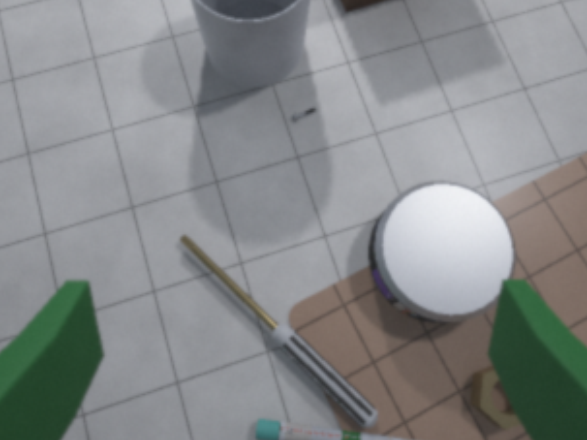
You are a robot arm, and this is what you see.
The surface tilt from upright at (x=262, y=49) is 1 degree.
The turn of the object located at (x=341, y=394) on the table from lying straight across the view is 43 degrees.
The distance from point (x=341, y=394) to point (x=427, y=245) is 10.1 cm.
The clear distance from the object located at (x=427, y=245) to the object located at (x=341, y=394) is 5.3 cm.
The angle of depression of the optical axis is 78 degrees.
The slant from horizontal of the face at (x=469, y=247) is 0 degrees.
